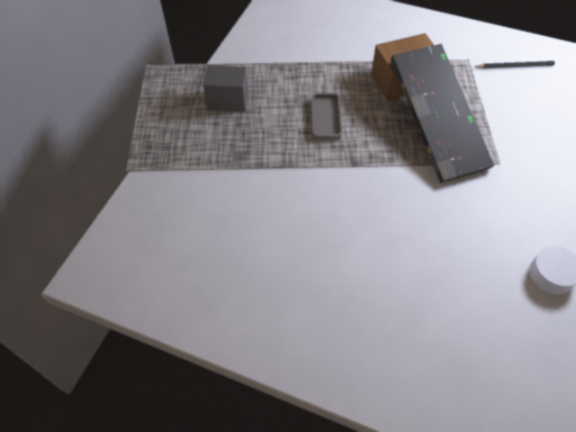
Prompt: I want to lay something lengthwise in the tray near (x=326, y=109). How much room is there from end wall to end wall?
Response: 8.3 cm.

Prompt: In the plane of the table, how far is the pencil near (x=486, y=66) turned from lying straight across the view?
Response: 3°.

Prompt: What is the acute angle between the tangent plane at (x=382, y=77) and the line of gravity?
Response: 0°.

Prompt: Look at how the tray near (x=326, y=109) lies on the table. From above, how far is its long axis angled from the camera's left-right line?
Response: 90°.

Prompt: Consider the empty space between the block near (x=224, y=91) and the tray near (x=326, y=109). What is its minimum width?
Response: 10.0 cm.

